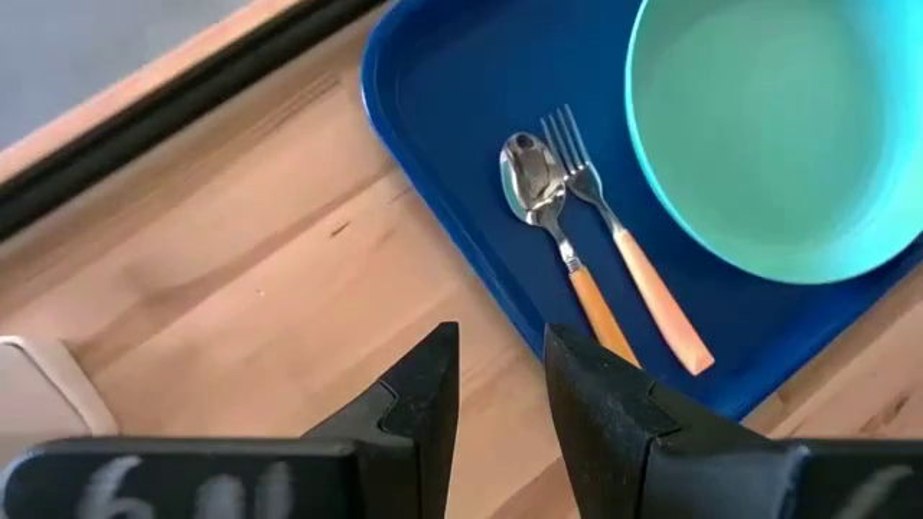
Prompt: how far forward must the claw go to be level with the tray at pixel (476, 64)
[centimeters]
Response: 24.7 centimeters

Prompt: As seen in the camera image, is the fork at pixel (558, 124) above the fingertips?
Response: Yes

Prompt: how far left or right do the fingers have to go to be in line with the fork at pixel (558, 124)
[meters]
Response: Right by 0.054 meters

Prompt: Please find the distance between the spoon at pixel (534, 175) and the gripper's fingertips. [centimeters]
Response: 21.4 centimeters

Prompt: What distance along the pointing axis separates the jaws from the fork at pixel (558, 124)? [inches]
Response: 9.4 inches

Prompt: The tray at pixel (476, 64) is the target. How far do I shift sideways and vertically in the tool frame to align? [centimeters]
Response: Left by 0.3 centimeters / up by 7.5 centimeters

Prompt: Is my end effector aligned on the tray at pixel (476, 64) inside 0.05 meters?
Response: No

